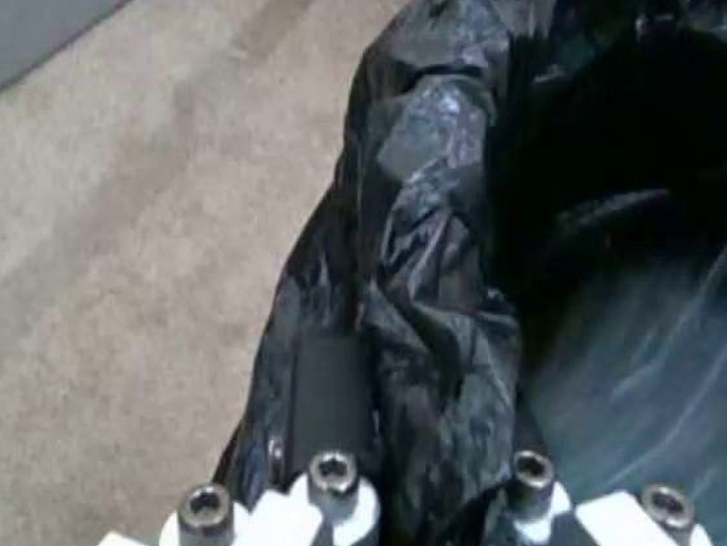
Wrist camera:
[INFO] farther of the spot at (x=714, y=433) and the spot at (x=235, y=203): The spot at (x=235, y=203).
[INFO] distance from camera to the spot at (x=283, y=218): 637 mm.
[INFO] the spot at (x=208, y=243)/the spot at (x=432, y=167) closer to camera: The spot at (x=432, y=167).
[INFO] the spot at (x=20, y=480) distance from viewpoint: 405 mm.
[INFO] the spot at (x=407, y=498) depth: 98 mm.
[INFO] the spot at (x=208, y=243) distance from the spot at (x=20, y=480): 235 mm.
